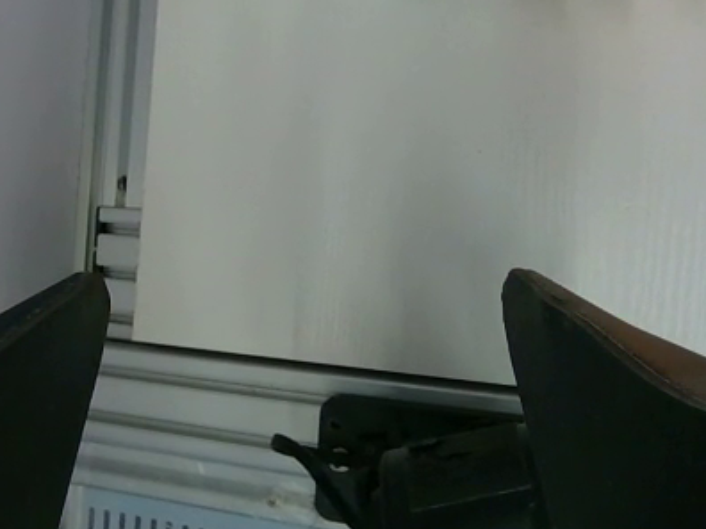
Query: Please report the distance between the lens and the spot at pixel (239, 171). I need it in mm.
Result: 424 millimeters
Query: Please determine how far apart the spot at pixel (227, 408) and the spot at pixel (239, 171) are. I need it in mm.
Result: 145 millimeters
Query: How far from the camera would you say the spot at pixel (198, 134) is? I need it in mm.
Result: 428 millimeters
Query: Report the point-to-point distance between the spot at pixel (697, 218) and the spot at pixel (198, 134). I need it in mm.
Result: 287 millimeters
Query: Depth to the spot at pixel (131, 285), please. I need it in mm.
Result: 454 millimeters
